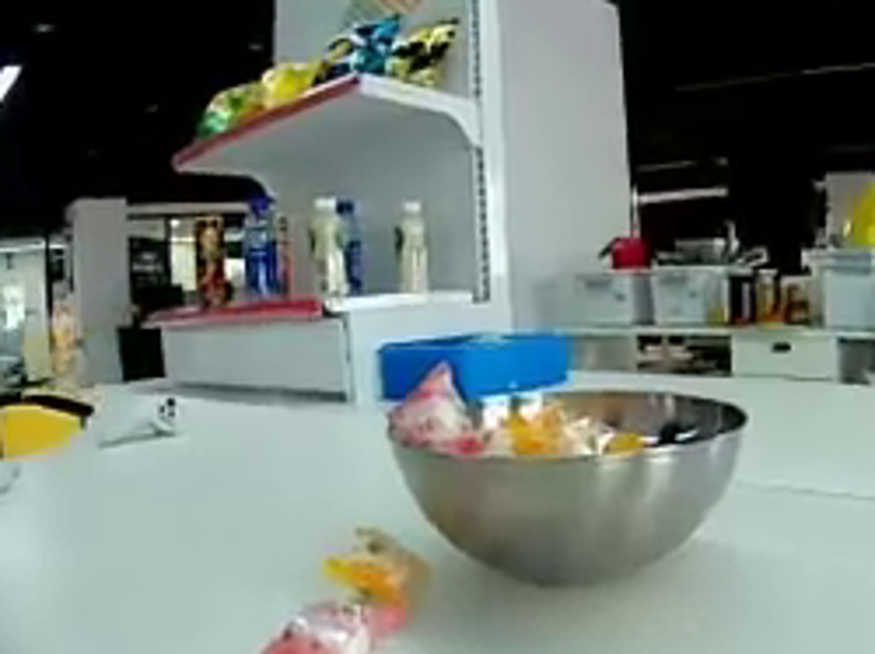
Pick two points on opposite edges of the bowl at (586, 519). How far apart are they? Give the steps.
Actual size ~ 15.7 cm
Opposite edges: (411, 487), (726, 487)
Apparent size = 726 - 411 = 315 px
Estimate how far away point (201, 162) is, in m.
1.50
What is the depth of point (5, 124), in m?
4.35
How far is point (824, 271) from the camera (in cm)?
229.6
